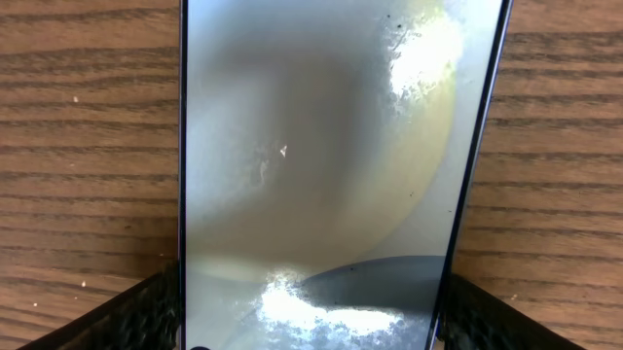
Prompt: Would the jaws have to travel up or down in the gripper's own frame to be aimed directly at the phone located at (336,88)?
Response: Up.

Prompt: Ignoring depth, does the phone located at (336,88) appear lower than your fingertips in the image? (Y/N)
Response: N.

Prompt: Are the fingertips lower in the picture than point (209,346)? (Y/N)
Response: N.

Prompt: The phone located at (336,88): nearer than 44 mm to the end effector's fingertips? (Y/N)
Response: N.

